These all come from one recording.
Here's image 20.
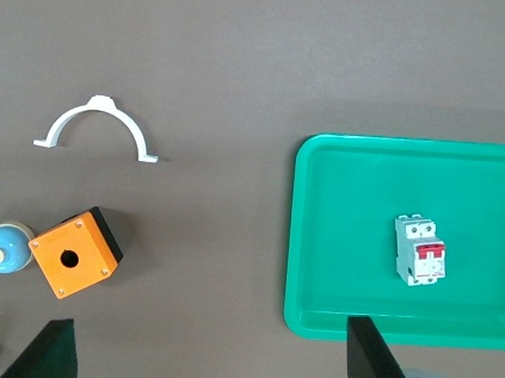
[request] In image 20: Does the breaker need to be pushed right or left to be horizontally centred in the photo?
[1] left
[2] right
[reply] 1
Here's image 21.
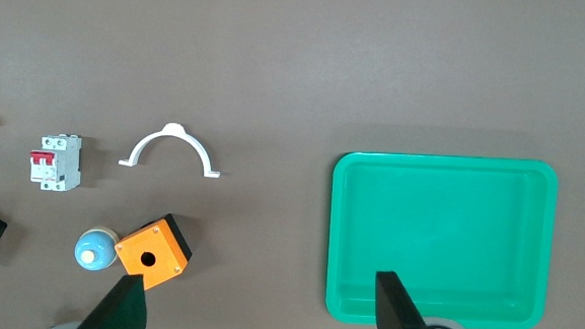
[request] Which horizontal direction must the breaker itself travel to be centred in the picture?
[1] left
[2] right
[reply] 2
